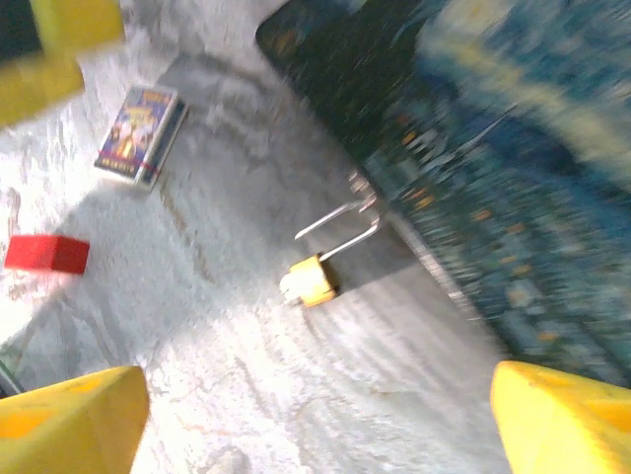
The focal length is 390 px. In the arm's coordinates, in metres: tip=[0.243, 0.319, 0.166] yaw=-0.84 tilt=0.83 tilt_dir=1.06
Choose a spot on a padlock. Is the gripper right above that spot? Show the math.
Padlock: pixel (310, 283)
Going straight down, the gripper lands at: (405, 371)
Gap right in the picture ≈ -0.053 m
Gap up in the picture ≈ 0.053 m
Picture right, in the arm's axes = (cos(yaw), sin(yaw)) = (cos(-0.84), sin(-0.84)) = (0.667, -0.745)
Picture up, in the arm's axes = (-sin(yaw), cos(yaw)) = (0.745, 0.667)
Move = gap right · picture right + gap up · picture up = -0.053 · (0.667, -0.745) + 0.053 · (0.745, 0.667) = (0.004, 0.075) m
Goal = tip + move = (0.243, 0.319) + (0.004, 0.075) = (0.247, 0.394) m
Distance to move = √(0.004² + 0.075²) = 0.075 m
Lined up (within 0.02 m)? 0.075 ≥ 0.02, so no
